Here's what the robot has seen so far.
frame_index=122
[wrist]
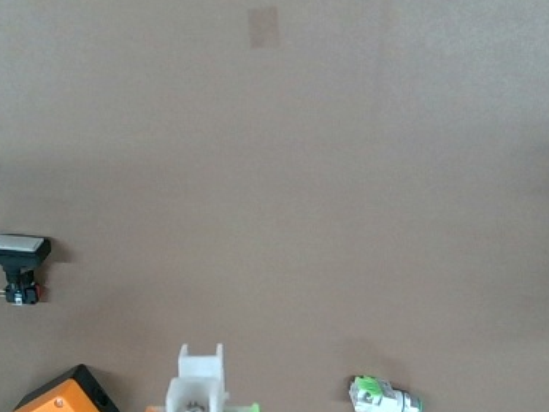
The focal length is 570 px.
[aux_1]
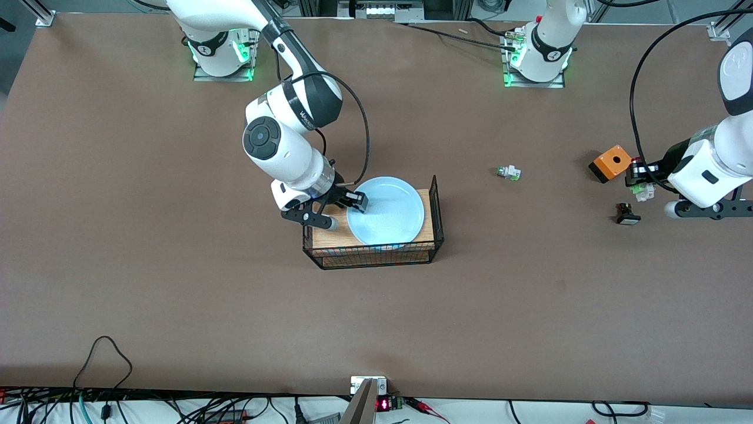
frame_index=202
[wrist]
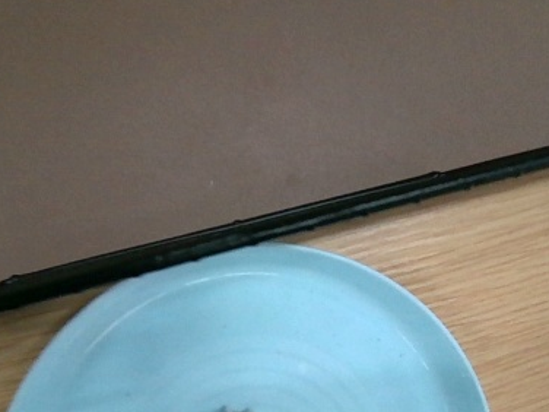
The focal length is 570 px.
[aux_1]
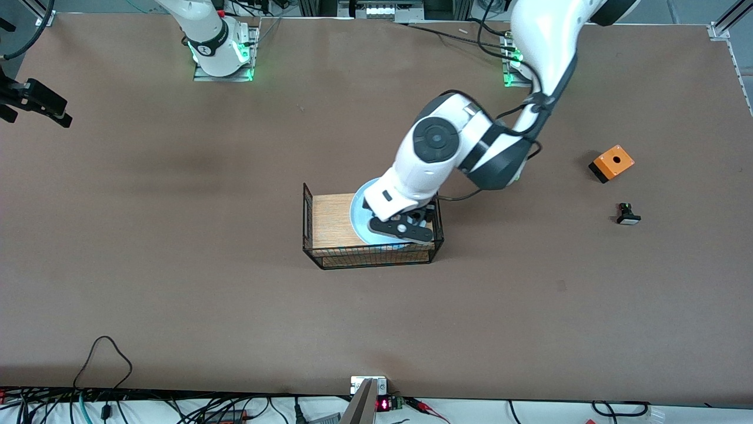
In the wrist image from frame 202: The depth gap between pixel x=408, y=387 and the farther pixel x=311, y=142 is 17.2cm.
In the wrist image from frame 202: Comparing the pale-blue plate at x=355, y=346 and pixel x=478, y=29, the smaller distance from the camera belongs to the pale-blue plate at x=355, y=346.
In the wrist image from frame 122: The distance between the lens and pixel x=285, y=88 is 48.0cm.
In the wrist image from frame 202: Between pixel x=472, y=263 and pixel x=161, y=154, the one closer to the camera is pixel x=472, y=263.
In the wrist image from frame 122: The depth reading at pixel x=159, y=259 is 50.5cm.
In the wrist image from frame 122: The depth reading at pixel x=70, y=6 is 46.1cm.
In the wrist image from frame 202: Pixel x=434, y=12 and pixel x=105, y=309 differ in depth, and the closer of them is pixel x=105, y=309.
